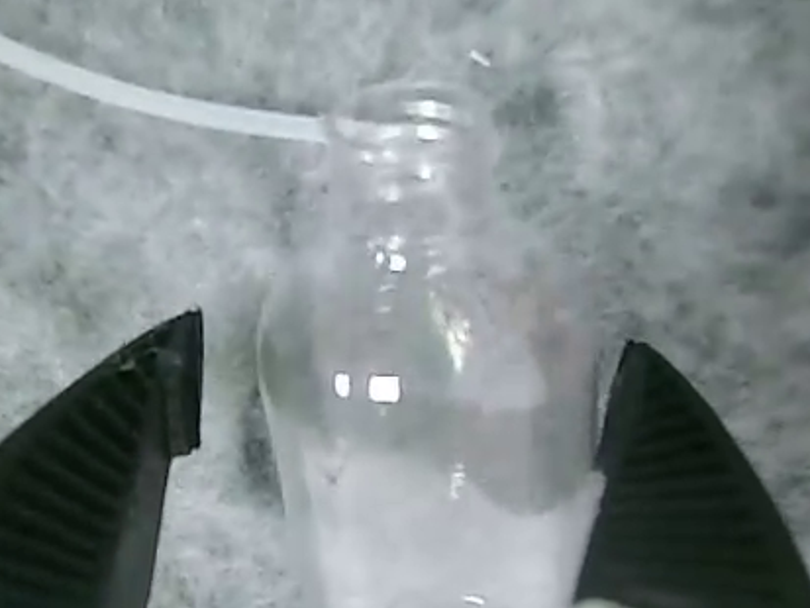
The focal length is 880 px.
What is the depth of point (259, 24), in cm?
11.6
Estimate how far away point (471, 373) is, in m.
0.124
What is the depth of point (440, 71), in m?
0.117
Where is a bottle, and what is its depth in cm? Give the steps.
Pixel: (428, 361)
Edge pixels: (261, 378), (595, 378)
Span in the image = 595 - 261 = 334 px
Actual span ≈ 4.8 cm
Depth = focal length × actual span / span in the image = 880 × 4.8 / 334 = 12.6 cm
